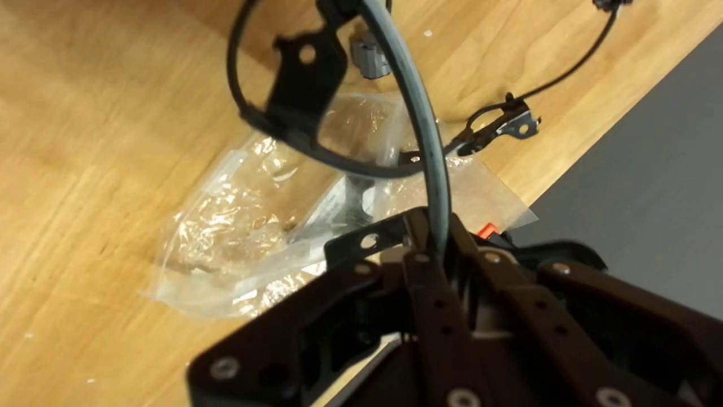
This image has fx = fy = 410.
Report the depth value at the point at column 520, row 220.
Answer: 478 mm
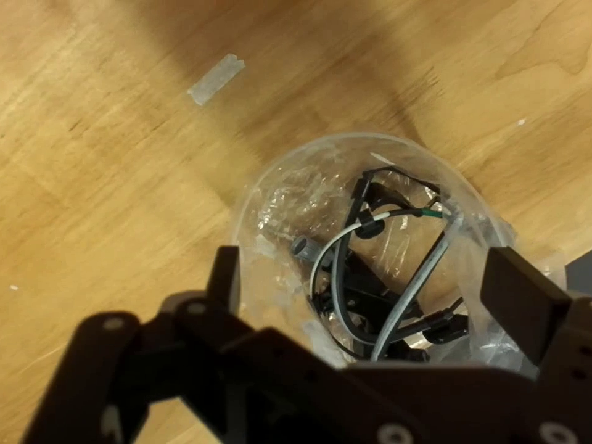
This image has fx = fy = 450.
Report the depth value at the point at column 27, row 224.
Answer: 335 mm
